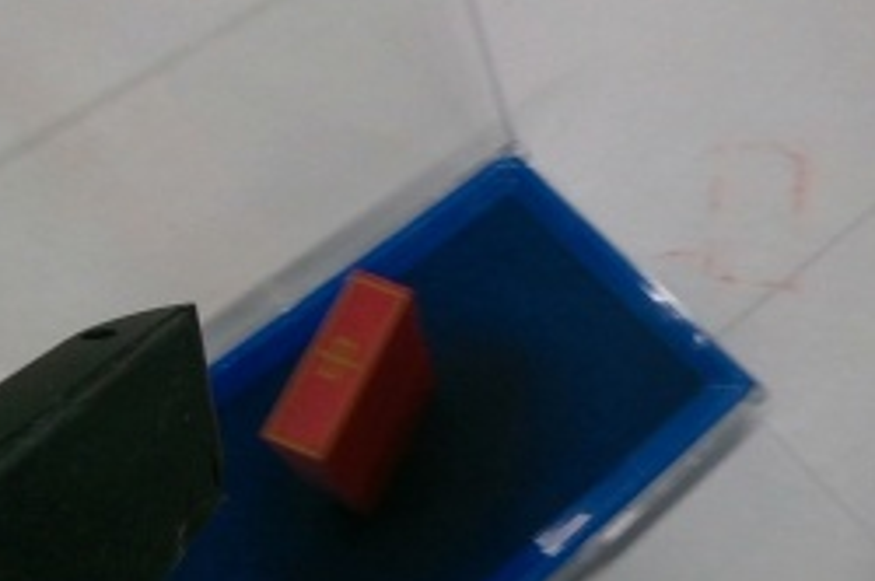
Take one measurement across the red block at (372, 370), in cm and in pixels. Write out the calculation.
True size: about 3.4 cm
Edge pixels: (311, 476), (415, 297)
Apparent size = sqrt((415 - 311)^2 + (476 - 297)^2) = 207 px
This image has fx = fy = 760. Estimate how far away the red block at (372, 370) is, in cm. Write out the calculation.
Depth = focal length * true size / apparent size = 760 * 3.4 / 207 = 12.5 cm
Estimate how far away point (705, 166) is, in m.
0.205
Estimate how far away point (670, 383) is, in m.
0.167
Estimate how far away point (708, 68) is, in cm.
21.7
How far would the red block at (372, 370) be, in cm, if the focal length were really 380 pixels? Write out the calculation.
Depth = focal length * true size / apparent size = 380 * 3.4 / 207 = 6.2 cm
